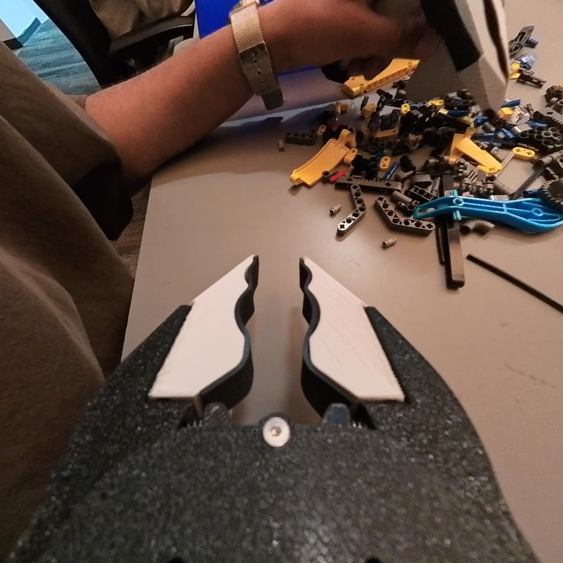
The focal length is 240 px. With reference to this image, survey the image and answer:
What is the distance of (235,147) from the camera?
257 millimetres

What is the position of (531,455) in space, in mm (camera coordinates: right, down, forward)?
(131, 91, 124)

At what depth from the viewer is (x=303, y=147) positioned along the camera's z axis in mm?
244

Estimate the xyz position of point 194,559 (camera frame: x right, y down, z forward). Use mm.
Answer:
(-14, 43, 37)

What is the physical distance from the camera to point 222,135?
0.267m

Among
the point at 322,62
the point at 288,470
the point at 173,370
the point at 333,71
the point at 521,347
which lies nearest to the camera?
the point at 288,470

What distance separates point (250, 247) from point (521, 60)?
0.350 metres

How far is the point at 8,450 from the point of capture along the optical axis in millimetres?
115

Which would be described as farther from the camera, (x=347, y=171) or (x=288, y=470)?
(x=347, y=171)

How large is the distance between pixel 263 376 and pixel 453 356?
0.396ft

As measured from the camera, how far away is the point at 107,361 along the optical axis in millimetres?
176

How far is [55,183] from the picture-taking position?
167mm

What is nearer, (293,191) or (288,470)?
(288,470)

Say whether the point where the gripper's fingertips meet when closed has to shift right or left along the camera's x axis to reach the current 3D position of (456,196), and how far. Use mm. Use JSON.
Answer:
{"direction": "right", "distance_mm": 132}

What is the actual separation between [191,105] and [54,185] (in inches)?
5.32

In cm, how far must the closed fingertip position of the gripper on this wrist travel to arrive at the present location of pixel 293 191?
9.8

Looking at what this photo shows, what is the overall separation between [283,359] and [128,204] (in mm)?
246

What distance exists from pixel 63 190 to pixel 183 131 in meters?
0.121

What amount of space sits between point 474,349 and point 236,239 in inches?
7.38

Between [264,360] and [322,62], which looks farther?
[322,62]

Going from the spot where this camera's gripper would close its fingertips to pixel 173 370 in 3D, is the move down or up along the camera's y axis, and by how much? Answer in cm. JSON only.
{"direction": "down", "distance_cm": 4.1}

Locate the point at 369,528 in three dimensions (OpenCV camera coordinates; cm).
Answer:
(1.5, 4.1, 4.0)

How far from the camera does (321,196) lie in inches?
8.45

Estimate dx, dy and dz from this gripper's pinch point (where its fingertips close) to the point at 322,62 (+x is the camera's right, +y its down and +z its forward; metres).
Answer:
(0.036, -0.177, 0.054)

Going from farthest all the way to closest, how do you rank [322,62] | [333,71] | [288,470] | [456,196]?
[333,71], [322,62], [456,196], [288,470]

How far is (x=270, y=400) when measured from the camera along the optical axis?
15.0 cm

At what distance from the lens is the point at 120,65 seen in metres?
0.684
